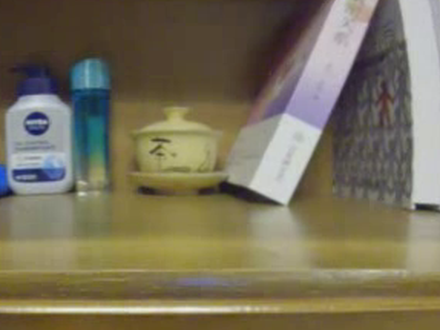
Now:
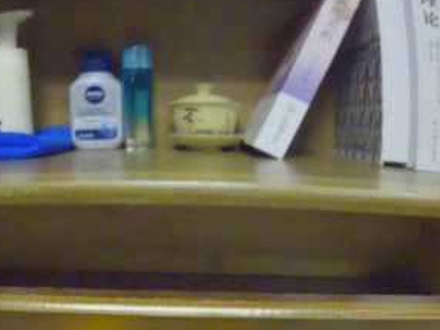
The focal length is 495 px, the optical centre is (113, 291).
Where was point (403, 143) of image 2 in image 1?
[437, 179]
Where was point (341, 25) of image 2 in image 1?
[358, 28]
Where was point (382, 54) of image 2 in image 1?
[409, 66]
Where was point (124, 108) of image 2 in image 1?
[75, 140]
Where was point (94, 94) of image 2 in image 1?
[36, 122]
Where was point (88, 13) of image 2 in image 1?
[31, 21]
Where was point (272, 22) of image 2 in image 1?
[259, 28]
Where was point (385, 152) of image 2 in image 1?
[416, 192]
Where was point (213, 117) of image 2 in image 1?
[190, 150]
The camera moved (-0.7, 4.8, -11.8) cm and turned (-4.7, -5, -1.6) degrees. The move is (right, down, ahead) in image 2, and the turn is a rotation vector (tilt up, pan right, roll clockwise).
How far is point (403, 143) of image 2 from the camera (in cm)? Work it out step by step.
Match in image 1: (437, 179)
Lens distortion: too large to triangulate
Depth ~ 38.1 cm
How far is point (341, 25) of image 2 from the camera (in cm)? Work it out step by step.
Match in image 1: (358, 28)
Lens distortion: too large to triangulate
Depth ~ 35.0 cm
